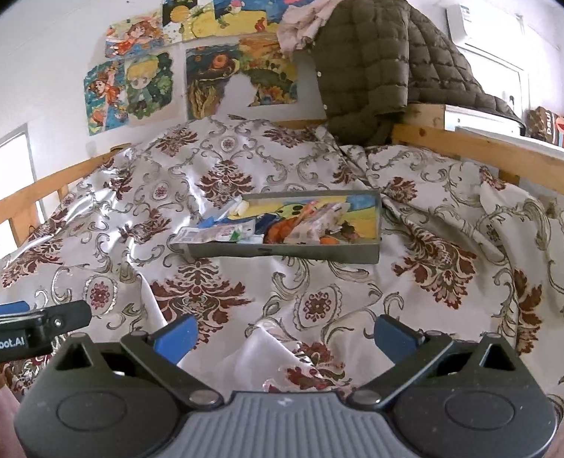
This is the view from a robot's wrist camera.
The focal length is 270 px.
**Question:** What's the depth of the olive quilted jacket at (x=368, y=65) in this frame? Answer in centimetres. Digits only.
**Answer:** 76.3

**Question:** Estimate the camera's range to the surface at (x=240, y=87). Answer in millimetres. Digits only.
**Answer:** 1174

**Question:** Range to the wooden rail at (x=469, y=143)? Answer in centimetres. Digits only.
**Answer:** 49.0

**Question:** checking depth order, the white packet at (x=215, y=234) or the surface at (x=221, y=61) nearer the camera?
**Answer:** white packet at (x=215, y=234)

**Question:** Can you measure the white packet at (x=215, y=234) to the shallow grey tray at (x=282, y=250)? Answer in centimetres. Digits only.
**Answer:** 13.2

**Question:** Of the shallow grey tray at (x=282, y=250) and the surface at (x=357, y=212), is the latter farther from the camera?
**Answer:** yes

